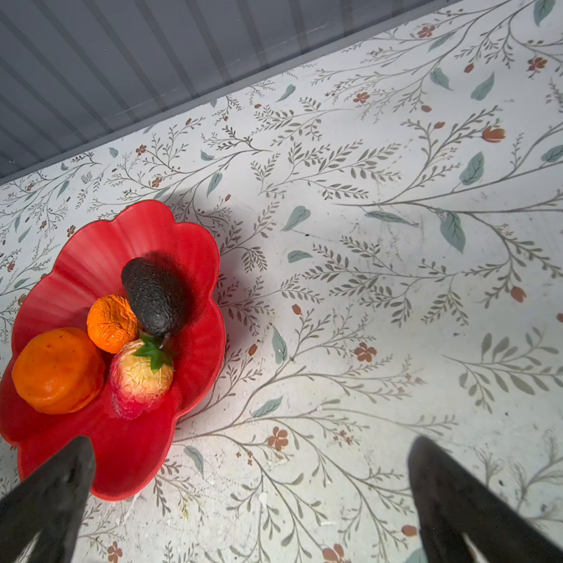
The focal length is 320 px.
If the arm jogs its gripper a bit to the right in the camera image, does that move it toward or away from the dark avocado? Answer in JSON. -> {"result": "away from"}
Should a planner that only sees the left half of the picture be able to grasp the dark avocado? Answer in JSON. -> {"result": "yes"}
